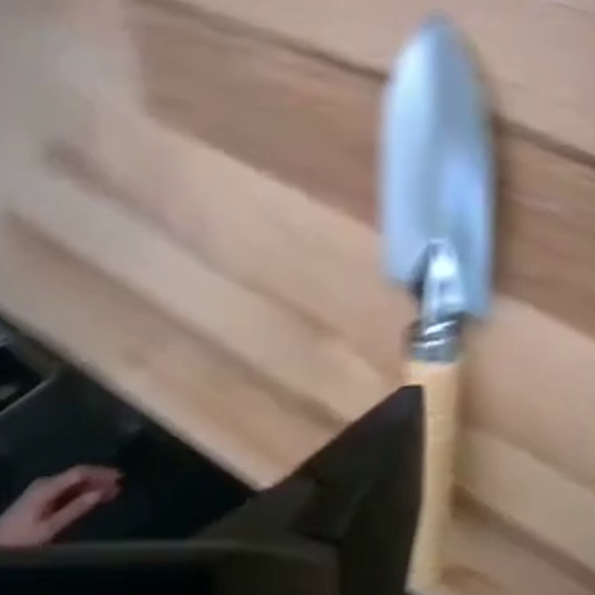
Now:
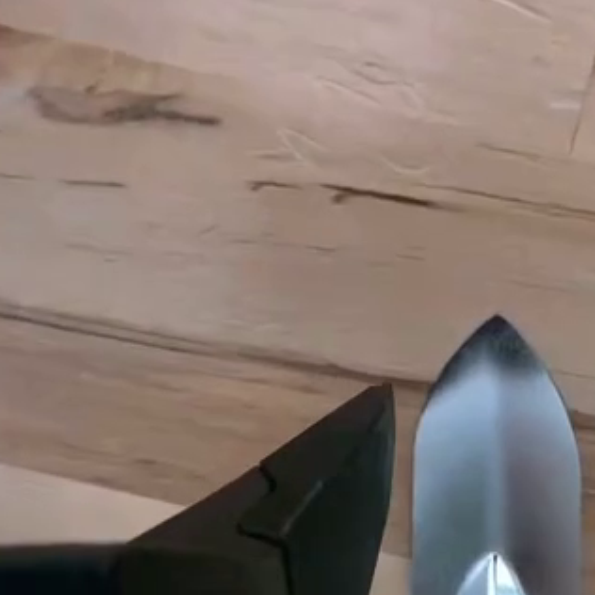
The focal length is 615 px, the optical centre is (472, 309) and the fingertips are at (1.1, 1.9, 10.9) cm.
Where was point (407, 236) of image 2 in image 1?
out of view
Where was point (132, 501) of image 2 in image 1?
[226, 161]
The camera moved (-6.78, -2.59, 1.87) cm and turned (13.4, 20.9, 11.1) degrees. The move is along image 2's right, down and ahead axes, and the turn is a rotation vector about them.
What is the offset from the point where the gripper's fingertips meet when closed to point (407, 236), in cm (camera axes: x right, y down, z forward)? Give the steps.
Match in image 1: out of view, so can't triangulate
Depth by eye ≈ 10.2 cm
Right of the camera = (x - centre x) · depth / focal length = (407 - 472) · 10.2 / 615 = -1.1 cm
Down from the camera = (y - centre y) · depth / focal length = (236 - 309) · 10.2 / 615 = -1.2 cm
From the fingertips = (right, down, depth) - fingertips = (-1.1, -1.2, 10.2) - (1.1, 1.9, 10.9) = (-2.2, -3.1, -0.7) cm
Is that point where the fingertips would close? no
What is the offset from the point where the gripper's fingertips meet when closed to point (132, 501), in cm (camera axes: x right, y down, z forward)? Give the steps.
Match in image 1: (226, 161)
Lens distortion: small
Without the rotation = (226, 161) rotated by (-13.4, -20.9, -11.1) degrees = (-102, 376)
Parallax in x = -102 - 132 = -234 px
Pixels from centre = -102 - 472 = -574 px
Depth = (focal length · move right - pixels from centre · move ahead) / parallax = (615 · (-6.78) - (-574) · 1.87) / (-234) = (-4169.7 - (-1073.38)) / (-234) = -3096.32 / (-234) = 13.2 cm
Right of the camera = (x - centre x) · depth / focal length = (132 - 472) · 13.2 / 615 = -7.3 cm
Down from the camera = (y - centre y) · depth / focal length = (501 - 309) · 13.2 / 615 = 4.1 cm
From the fingertips = (right, down, depth) - fingertips = (-7.3, 4.1, 13.2) - (1.1, 1.9, 10.9) = (-8.4, 2.2, 2.3) cm
Is that point where the fingertips would close? no
